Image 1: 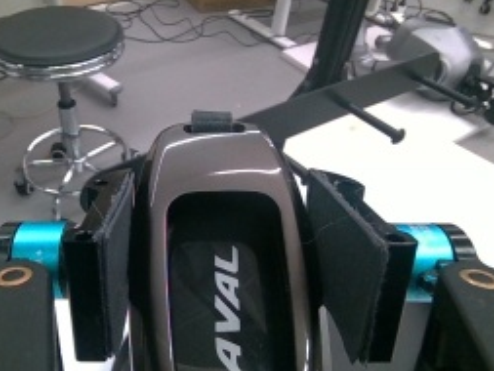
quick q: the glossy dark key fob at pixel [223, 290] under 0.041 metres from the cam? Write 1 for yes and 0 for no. 0
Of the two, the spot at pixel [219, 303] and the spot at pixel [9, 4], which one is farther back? The spot at pixel [9, 4]
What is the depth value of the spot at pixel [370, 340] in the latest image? 0.078 metres
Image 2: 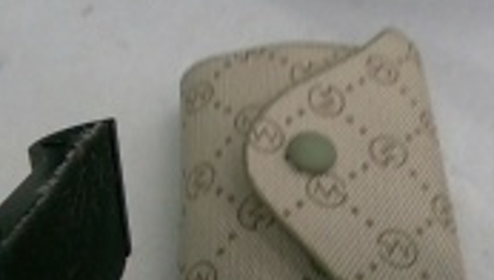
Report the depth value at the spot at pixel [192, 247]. 0.130 metres
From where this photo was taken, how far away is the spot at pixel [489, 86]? 0.182 metres
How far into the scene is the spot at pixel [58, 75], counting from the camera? 0.186 metres
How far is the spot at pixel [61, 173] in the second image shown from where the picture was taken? 0.088 metres
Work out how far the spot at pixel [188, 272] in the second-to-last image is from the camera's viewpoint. 0.091 metres
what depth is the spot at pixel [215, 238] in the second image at 0.127 metres
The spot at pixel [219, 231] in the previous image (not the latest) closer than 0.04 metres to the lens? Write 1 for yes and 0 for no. 0
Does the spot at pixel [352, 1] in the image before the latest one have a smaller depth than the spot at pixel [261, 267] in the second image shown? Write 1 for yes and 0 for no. 0
